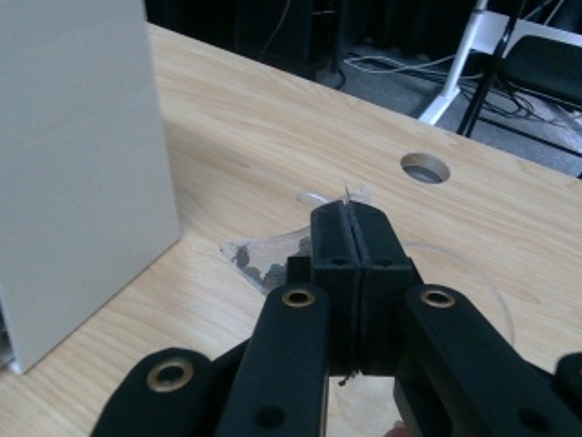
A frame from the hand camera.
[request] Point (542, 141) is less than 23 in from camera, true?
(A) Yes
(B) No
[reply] B
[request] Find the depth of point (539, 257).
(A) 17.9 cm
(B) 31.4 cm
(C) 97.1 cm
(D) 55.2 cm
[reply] B
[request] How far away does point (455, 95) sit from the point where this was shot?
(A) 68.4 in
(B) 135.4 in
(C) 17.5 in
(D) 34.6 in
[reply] A
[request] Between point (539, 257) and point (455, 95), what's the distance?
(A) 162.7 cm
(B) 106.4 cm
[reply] A
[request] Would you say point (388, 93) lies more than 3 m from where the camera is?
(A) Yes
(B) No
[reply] B
